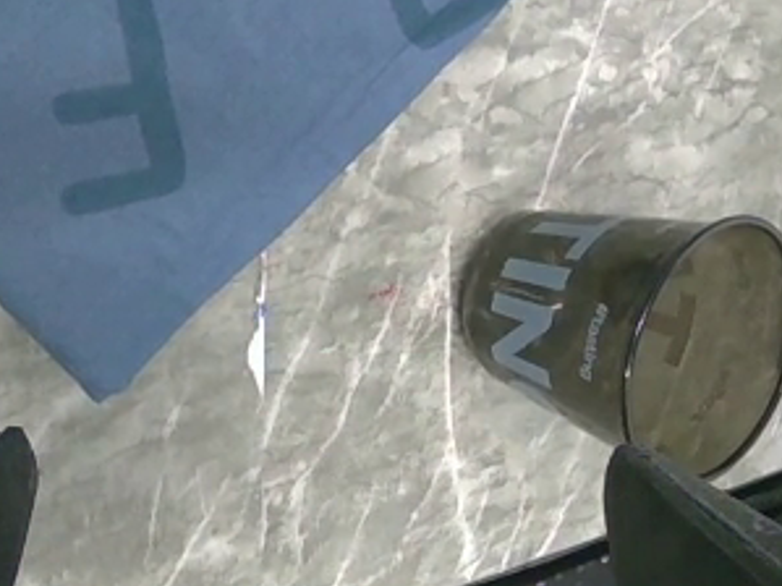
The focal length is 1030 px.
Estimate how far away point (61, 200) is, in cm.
27.2
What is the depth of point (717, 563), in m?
0.103
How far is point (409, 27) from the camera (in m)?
0.329
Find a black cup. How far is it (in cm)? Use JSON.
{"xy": [605, 351], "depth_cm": 30.9}
